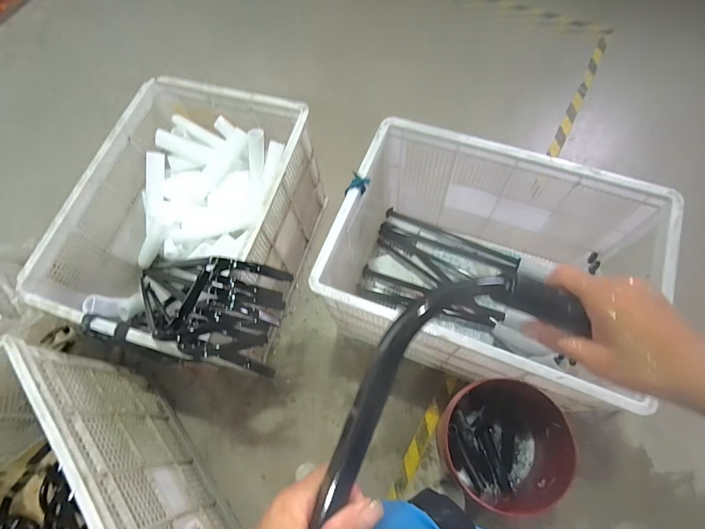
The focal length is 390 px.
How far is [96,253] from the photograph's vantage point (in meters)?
1.278

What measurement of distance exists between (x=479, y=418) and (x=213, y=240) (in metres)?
1.030

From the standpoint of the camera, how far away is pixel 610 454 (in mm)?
1256

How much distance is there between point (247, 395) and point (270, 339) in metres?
0.213

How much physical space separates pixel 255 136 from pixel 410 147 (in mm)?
526

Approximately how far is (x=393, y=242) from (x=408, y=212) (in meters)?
0.135

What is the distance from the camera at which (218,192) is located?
1.341 metres

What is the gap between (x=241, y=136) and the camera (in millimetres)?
1369

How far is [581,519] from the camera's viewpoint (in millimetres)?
1207

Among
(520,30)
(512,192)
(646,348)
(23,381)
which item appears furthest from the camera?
(520,30)

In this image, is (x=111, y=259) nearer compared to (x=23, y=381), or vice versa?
(x=23, y=381)

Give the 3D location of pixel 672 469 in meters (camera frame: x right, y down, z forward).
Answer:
(1.033, 0.661, 1.254)

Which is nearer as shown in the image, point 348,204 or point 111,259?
point 348,204

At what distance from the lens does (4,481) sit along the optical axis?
1.238m

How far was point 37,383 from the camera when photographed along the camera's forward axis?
84.0 cm

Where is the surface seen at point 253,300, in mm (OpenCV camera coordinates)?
(-272, 99, 1069)

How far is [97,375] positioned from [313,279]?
2.281 feet

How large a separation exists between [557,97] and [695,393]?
2050mm

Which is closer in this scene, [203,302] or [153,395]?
[203,302]

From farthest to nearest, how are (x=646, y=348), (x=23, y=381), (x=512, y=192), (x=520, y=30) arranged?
(x=520, y=30) → (x=512, y=192) → (x=23, y=381) → (x=646, y=348)

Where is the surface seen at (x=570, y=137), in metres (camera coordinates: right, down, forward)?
(0.971, -0.564, 1.730)

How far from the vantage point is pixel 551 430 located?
113.9 centimetres

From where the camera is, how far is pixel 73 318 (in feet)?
3.284
